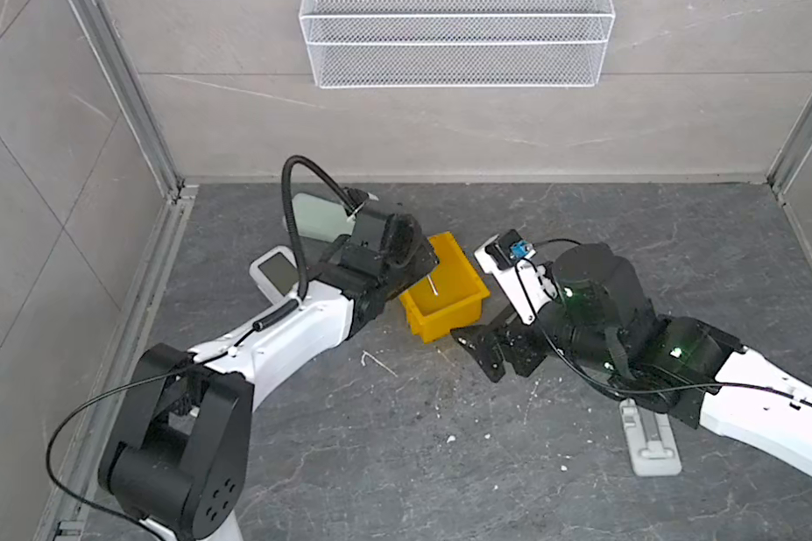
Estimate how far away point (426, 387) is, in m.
0.960
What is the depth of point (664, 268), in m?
1.110
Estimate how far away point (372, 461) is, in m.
0.891
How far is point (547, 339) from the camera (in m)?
0.638
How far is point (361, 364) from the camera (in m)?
0.983
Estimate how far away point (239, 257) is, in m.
1.124
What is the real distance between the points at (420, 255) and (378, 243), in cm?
12.9
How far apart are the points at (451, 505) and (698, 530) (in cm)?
32.4
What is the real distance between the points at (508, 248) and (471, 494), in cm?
40.7
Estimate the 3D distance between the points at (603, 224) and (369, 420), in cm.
54.9
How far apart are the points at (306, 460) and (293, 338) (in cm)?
39.2
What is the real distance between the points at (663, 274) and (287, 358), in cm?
73.8
